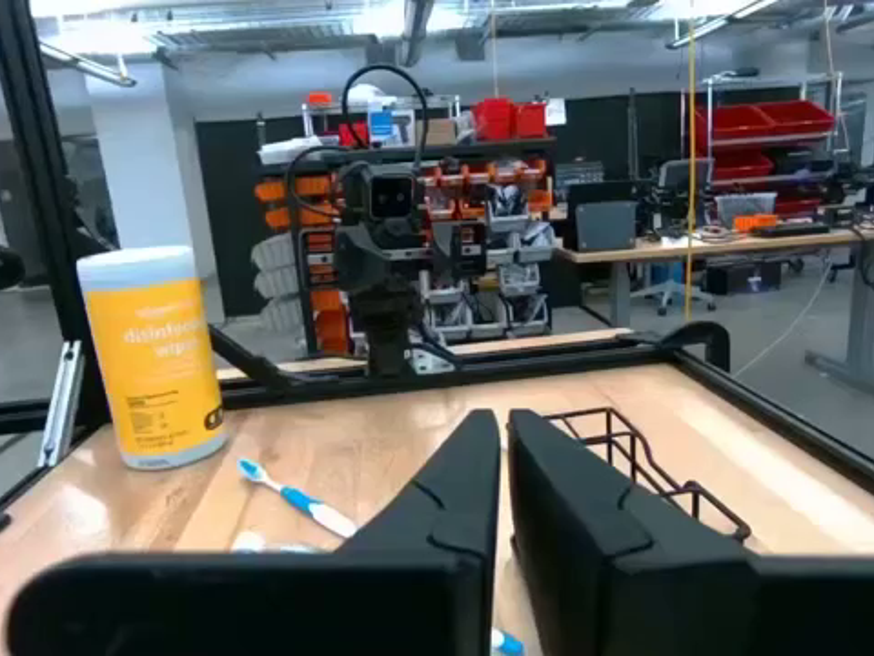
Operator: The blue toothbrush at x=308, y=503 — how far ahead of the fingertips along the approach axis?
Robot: Around 30.8cm to go.
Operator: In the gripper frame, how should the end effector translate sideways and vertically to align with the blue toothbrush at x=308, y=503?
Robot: The gripper should go 12.3cm left and 24.8cm down.
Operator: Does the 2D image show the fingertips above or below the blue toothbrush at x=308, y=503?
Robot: In the 2D image, the fingertips are above the blue toothbrush at x=308, y=503.
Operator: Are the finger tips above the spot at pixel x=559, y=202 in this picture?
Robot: No.
